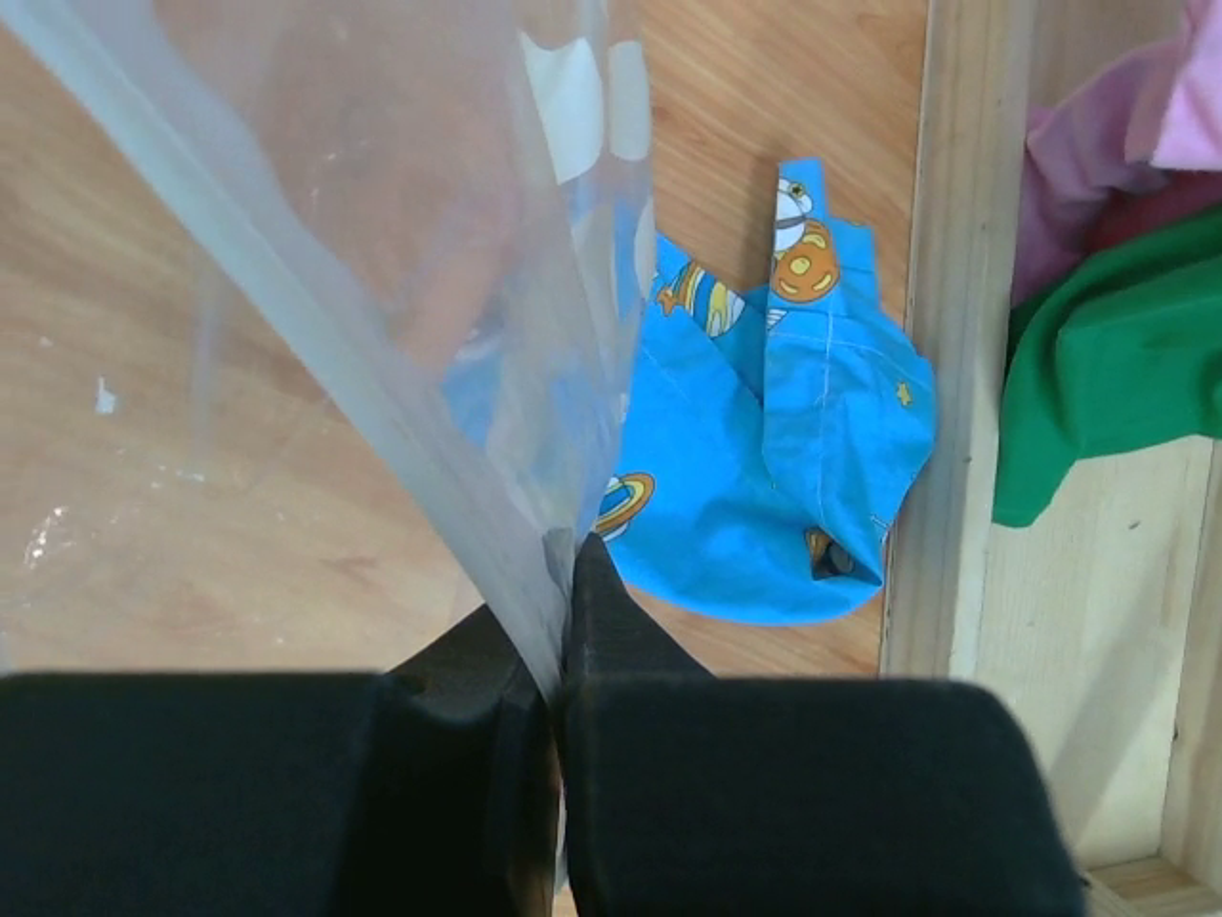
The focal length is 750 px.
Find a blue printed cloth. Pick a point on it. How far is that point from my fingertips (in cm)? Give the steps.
Where the fingertips would meet: at (573, 551), depth ≈ 14.9 cm
Blue printed cloth: at (778, 430), depth ≈ 31.9 cm
Ahead = object depth − fingertip depth = 31.9 − 14.9 = 17.0 cm
Right of the fingertips ≈ 8.1 cm
Down from the fingertips ≈ -2.9 cm
Straight-line distance = √(ahead² + right² + down²) = √(17.0² + 8.1² + (-2.9)²) = 19.1 cm
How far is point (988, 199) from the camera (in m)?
0.322
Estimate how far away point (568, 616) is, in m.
0.100
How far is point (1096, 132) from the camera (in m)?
0.280
